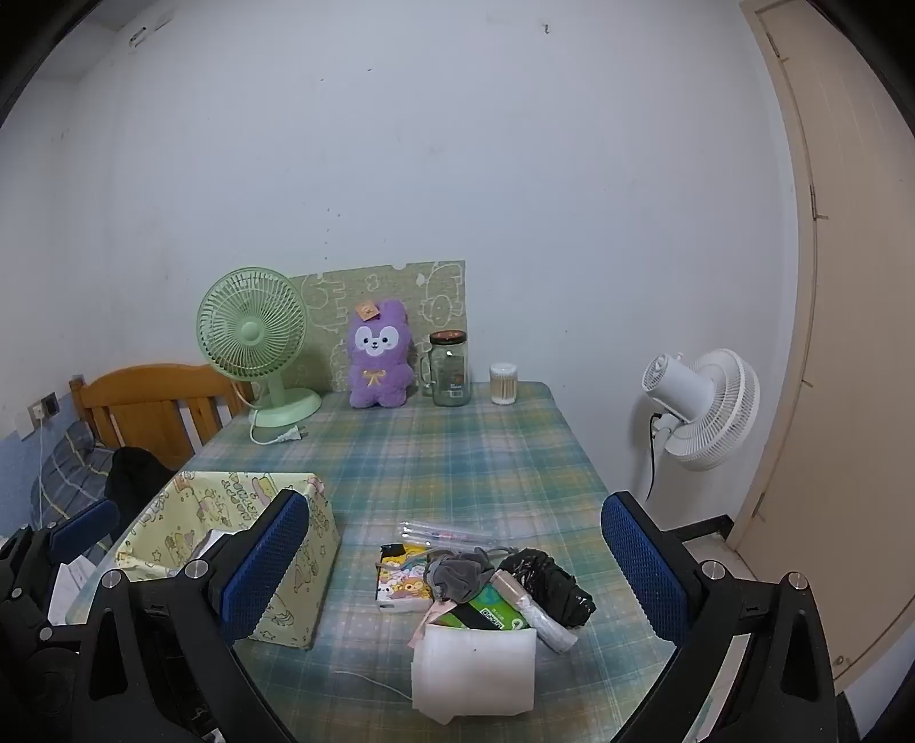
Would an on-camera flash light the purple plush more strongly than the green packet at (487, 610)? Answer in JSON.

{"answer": "no"}

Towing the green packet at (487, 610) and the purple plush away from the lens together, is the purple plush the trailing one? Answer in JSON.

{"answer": "no"}

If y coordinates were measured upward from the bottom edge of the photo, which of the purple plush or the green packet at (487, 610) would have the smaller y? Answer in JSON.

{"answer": "the green packet"}

